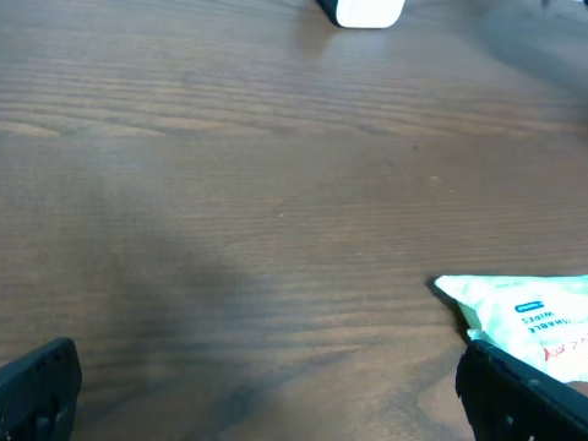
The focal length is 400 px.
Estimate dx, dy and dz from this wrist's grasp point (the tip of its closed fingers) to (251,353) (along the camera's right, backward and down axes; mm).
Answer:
(-15, -114, 36)

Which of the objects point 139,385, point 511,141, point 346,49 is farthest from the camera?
point 346,49

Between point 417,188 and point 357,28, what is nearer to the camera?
point 417,188

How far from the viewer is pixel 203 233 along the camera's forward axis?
0.24m

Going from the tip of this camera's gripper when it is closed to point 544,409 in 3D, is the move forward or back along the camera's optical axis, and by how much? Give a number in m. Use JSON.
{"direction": "back", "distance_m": 0.025}

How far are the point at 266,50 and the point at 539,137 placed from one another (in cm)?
28.6

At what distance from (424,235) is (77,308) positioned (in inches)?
8.97

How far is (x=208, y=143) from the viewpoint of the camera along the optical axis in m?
0.29

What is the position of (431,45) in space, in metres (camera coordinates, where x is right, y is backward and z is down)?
(0.162, -0.481, -0.207)

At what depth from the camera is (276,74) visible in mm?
368

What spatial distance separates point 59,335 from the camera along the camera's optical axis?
18.8 cm

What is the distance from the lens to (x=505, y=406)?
8.1 centimetres

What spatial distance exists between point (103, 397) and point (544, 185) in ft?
1.24

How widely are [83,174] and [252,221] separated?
11.3 cm

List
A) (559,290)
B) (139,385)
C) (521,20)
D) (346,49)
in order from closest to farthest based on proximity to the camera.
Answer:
(139,385) → (559,290) → (346,49) → (521,20)

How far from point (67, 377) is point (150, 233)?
0.15 m

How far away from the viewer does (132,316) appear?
203 mm

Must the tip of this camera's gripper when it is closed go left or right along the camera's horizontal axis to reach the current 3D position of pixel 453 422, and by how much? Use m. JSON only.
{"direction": "right", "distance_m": 0.092}

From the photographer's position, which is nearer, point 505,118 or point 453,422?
point 453,422

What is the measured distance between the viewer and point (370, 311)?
0.24 m

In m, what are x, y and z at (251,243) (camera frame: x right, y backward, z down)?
(-0.027, -0.250, 0.014)

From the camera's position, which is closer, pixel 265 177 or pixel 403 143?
pixel 265 177

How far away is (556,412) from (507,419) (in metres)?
0.02

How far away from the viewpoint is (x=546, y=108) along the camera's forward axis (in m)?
0.45

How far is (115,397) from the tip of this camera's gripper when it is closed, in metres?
0.12

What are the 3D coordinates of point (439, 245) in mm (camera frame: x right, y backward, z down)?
(102, -290, 18)

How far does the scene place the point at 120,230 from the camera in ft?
0.76
